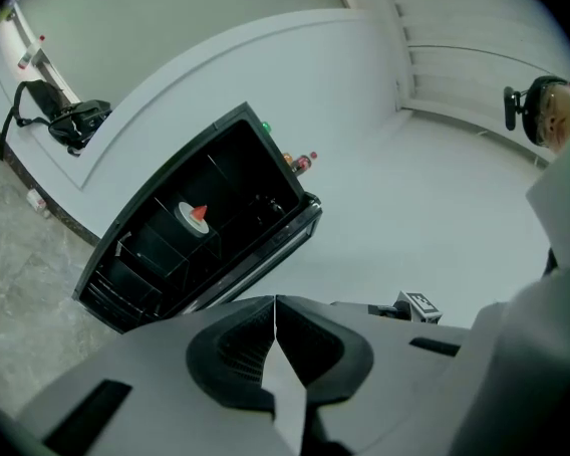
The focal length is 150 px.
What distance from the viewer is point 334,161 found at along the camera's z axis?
3.309ft

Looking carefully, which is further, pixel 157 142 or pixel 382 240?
pixel 382 240

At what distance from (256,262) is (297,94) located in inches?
35.28

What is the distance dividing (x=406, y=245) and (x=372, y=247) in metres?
0.180

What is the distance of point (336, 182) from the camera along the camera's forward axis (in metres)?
1.010

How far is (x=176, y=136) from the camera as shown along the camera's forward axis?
1.748 feet

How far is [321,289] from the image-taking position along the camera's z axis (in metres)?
0.738

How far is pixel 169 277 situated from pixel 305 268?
789 mm

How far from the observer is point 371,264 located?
706 millimetres

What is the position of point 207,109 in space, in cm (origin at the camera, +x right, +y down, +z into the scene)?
(-35.8, -55.0, 54.0)

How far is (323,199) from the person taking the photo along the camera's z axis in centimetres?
98.4

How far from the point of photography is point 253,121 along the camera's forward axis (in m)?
0.372

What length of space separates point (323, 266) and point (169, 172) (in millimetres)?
783

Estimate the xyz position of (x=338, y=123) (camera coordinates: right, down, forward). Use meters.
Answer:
(0.377, -0.713, 0.883)

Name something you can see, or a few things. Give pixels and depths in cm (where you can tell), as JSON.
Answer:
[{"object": "fridge", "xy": [120, 261]}, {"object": "plate", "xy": [189, 220], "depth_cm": 49.2}]

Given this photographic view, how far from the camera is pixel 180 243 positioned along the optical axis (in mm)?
692

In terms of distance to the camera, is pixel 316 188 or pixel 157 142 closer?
pixel 157 142

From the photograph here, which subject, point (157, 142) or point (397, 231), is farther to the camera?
point (397, 231)
